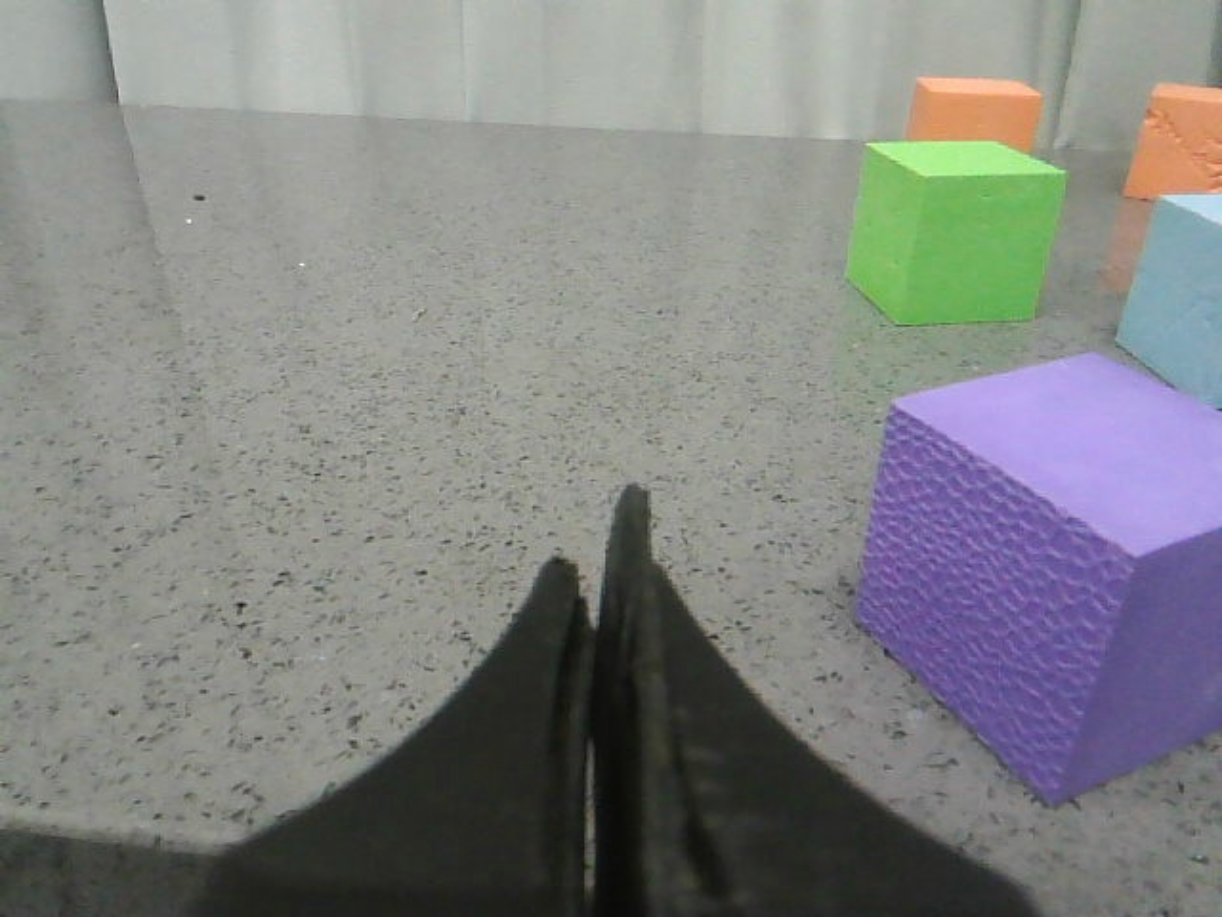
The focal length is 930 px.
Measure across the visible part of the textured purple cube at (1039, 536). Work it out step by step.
True size ≈ 8.9 cm
Opposite edges: (1039, 365), (1039, 795)
Size in pixels = 795 − 365 = 430 px
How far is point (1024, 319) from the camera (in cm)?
39.3
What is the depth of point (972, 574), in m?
0.184
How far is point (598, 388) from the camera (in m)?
0.329
